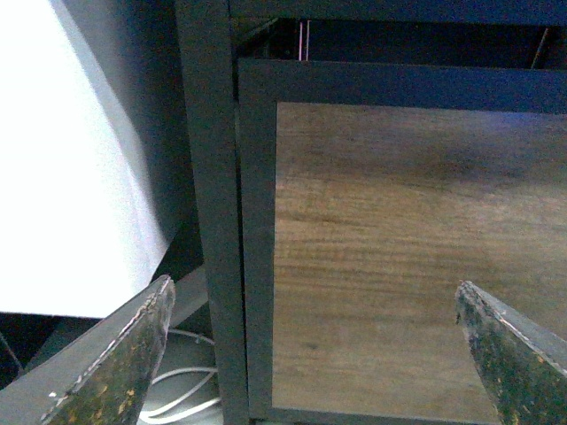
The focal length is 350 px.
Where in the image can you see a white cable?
(178, 399)

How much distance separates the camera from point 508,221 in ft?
0.929

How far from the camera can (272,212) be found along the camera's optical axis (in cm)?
28.3

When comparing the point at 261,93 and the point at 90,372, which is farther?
the point at 261,93

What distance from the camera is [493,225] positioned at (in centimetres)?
28.5

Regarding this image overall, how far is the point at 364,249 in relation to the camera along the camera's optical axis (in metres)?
0.306

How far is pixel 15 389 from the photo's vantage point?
60 mm

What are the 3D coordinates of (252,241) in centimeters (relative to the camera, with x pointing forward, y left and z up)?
(30.0, 2.6, -2.1)

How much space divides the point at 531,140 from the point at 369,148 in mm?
112

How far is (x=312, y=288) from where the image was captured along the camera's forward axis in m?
0.334

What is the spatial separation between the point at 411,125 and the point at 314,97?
72 millimetres

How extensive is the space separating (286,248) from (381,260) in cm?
8.4

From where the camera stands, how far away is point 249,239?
0.980 ft

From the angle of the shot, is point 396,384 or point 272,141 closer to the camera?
point 272,141

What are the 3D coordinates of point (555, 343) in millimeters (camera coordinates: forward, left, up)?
(72, -56, -26)

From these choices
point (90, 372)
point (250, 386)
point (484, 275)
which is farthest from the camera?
point (250, 386)

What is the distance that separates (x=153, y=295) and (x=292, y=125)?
0.185 m

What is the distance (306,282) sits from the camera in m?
0.330
